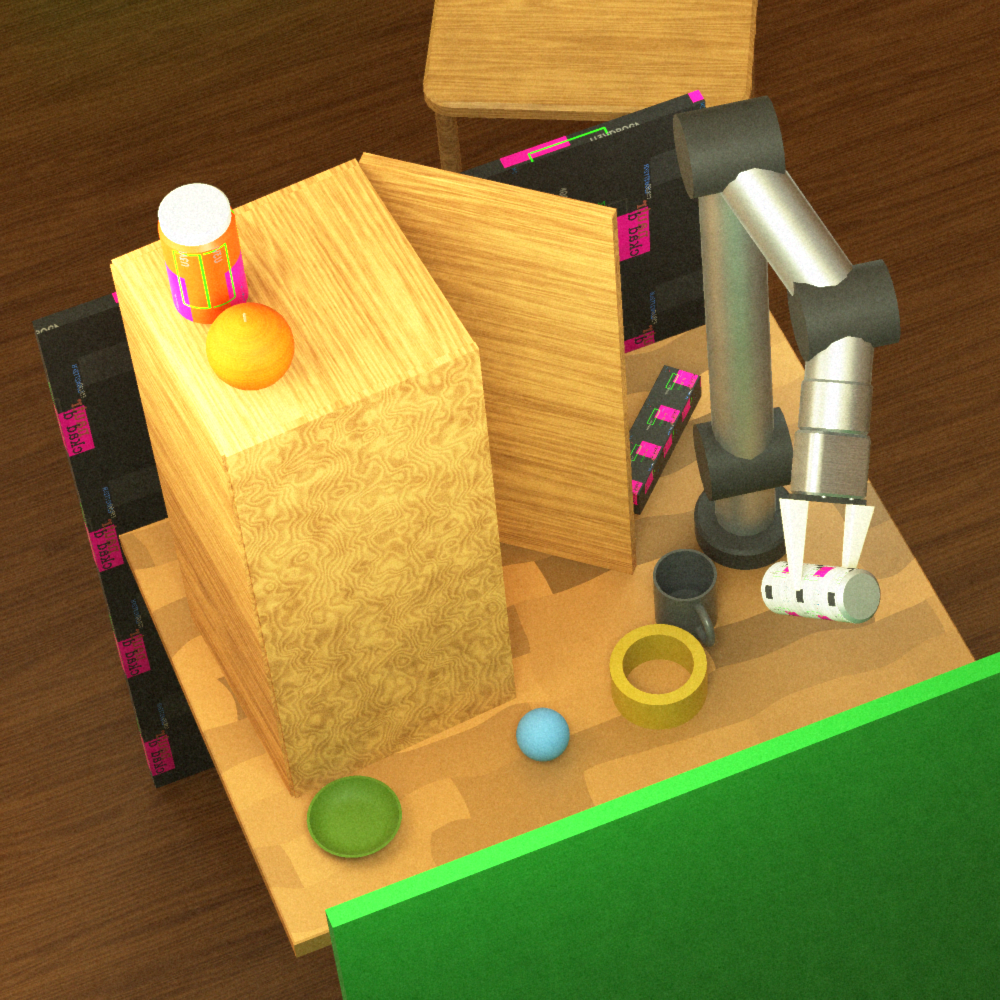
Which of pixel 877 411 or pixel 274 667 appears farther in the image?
pixel 877 411

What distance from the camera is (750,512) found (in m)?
4.00

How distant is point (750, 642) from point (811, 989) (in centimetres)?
45.1

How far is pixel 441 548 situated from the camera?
3.70 metres

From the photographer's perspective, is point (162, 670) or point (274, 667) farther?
point (162, 670)

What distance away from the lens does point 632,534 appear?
4.00 meters

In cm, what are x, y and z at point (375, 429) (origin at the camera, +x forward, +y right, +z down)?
(350.5, -11.8, -6.7)

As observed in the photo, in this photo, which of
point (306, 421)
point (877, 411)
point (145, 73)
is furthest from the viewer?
point (145, 73)

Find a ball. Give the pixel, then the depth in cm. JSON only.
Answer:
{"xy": [542, 734], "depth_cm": 388.3}

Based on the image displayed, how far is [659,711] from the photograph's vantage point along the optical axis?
391.0 centimetres

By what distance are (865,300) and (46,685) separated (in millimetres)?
1751

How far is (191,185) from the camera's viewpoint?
345.5cm

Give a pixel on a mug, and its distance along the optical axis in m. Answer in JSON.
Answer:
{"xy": [687, 593], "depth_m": 4.035}

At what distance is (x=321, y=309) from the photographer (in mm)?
3527

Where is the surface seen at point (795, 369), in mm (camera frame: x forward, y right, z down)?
(4212, 336, -148)

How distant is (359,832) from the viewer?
3.88 m

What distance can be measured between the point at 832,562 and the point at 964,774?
0.61 metres

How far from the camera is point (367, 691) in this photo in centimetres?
382.9

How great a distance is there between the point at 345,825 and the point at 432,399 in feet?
1.92
